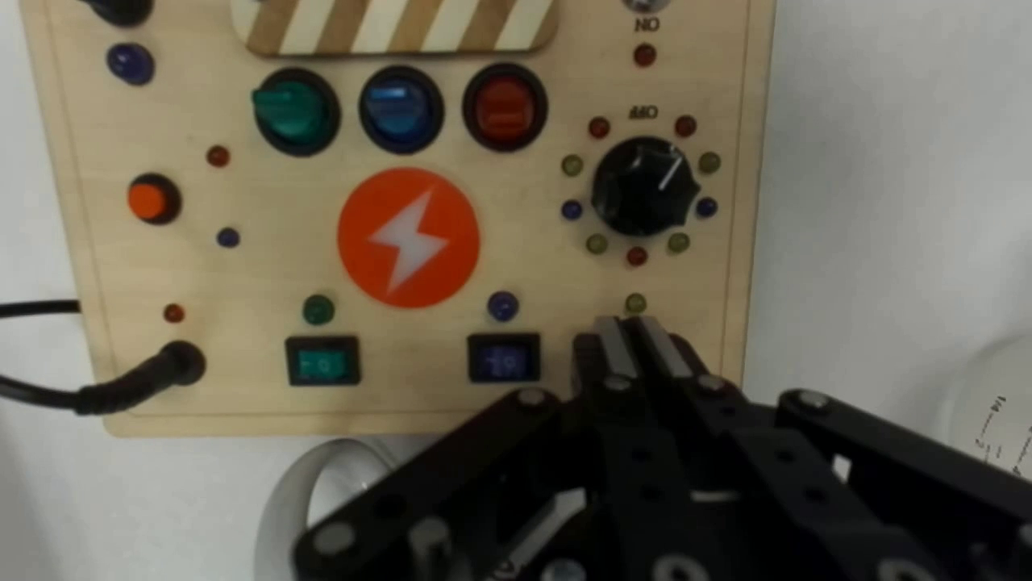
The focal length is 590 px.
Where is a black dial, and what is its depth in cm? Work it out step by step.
Position in the image: (641, 194)
Edges: (623, 233), (666, 141)
Apparent size = √((666 − 623)² + (233 − 141)²) = 102 px
Real size ≈ 2.6 cm
Depth = focal length × real size ÷ apparent size = 590 × 2.6 ÷ 102 = 15.0 cm
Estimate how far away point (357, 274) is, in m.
0.17
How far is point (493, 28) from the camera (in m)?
0.15
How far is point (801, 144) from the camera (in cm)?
18.4
